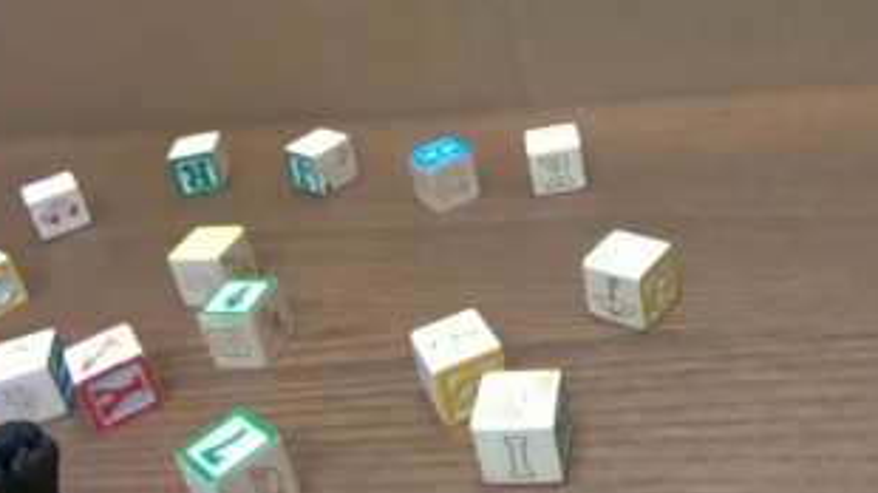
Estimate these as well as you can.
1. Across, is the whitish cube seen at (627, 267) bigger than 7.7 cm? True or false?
False
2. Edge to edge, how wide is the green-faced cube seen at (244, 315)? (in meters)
Approximately 0.039 m.
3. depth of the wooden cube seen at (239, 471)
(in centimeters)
The wooden cube seen at (239, 471) sits about 32.8 cm away.
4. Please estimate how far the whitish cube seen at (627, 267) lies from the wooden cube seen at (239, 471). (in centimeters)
17.6 cm or so.
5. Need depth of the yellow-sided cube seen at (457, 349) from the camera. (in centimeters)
36.9 cm from the camera.
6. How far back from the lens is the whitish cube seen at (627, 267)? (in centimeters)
I'd estimate 40.3 cm.
